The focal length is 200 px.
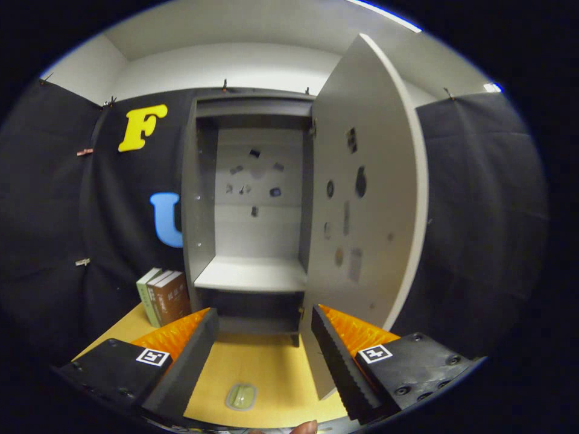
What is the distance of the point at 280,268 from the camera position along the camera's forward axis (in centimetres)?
66.2

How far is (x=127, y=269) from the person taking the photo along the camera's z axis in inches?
28.69

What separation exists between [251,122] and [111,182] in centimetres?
76.0

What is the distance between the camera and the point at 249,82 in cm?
87.1

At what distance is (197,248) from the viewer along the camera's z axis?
0.527 m

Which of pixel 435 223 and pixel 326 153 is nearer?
pixel 326 153

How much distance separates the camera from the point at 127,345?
0.052 m

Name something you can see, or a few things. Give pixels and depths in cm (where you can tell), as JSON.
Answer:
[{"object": "pale shelf", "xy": [251, 274], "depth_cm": 59.3}, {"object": "tall grey cabinet", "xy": [201, 199], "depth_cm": 56.4}, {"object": "wooden table", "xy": [261, 367], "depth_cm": 44.6}, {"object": "person", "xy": [304, 427]}]

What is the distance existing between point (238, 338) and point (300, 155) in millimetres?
859

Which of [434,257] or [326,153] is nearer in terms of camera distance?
[326,153]

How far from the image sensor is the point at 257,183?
76.3cm

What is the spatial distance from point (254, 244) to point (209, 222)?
0.215 meters

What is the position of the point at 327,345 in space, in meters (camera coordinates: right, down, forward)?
(0.027, 0.091, 0.097)

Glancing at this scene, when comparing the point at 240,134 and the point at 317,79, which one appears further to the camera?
the point at 317,79

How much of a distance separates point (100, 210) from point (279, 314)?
1.010 meters

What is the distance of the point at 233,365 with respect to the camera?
440 mm

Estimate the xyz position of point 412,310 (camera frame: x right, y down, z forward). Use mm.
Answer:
(799, 651, 932)

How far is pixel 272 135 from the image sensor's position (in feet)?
2.452
